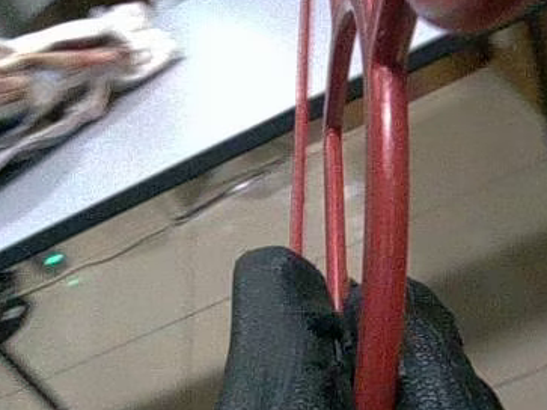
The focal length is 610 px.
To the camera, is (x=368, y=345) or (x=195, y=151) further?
(x=195, y=151)

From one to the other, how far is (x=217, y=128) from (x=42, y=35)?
31.3cm

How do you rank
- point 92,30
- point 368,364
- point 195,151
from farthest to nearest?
point 92,30 > point 195,151 > point 368,364

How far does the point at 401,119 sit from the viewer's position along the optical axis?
6.4cm

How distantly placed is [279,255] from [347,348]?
0.024 metres

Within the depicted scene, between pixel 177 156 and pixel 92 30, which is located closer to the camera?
pixel 177 156

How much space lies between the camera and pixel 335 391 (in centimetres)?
6.0

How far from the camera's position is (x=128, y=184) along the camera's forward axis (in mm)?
495

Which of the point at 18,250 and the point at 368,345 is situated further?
the point at 18,250

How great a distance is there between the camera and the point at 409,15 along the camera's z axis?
65 millimetres

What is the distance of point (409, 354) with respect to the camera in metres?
0.065

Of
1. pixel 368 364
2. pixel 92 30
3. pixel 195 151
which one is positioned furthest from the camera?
pixel 92 30

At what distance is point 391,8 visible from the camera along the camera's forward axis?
0.065m

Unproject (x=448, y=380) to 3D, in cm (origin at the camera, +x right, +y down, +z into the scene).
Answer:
(1.8, 1.8, 6.1)

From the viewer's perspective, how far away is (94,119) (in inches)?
27.17

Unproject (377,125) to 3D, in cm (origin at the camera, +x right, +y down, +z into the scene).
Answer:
(1.1, -0.8, 6.3)

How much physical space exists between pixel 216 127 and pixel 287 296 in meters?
0.445

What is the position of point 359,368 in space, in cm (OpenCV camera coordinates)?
(0.9, 1.7, 6.1)

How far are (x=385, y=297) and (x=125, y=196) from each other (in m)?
0.457

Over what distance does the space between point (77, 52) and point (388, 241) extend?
682mm

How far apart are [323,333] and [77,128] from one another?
66.2 cm

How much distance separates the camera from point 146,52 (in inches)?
28.49

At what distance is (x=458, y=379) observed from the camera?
62 mm
